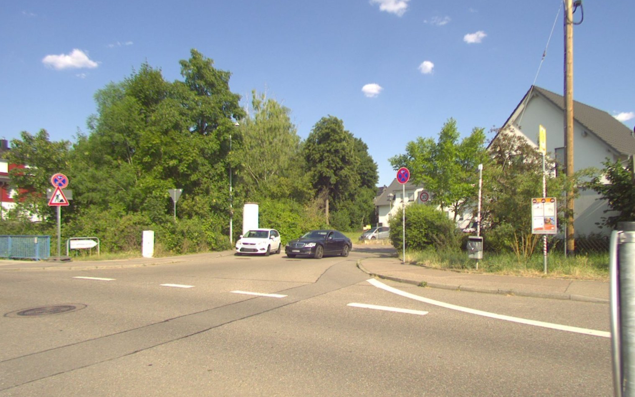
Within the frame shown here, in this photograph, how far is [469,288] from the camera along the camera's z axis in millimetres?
8205

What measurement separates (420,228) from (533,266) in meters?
8.82

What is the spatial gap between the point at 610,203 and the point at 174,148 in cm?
2127

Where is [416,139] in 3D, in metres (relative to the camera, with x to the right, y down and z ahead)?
(5.44, -3.14, 22.58)

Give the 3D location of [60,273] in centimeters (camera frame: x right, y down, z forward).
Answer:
(-844, 241, 1415)

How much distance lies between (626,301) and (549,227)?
2.94m

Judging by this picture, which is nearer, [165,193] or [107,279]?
[107,279]

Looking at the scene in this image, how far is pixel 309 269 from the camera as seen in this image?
14.6m

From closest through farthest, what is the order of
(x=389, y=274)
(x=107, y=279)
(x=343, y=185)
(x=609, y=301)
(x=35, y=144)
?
(x=609, y=301) < (x=389, y=274) < (x=107, y=279) < (x=35, y=144) < (x=343, y=185)

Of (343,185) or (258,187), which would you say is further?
(343,185)

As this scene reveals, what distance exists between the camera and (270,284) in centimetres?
1025

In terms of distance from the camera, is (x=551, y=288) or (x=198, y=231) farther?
(x=198, y=231)

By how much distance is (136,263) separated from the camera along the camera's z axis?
55.4ft

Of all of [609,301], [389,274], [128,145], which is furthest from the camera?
[128,145]

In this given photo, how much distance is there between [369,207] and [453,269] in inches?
2469

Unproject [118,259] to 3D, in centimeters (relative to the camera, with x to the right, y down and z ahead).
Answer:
(-834, 251, 1798)

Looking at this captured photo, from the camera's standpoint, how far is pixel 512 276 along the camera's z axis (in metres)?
9.42

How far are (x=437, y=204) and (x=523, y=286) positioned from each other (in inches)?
539

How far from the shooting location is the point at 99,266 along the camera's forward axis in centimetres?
1584

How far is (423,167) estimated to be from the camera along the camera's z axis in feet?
79.6

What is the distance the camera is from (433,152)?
75.5 feet

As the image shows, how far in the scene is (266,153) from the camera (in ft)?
129

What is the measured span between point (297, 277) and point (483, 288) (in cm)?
523
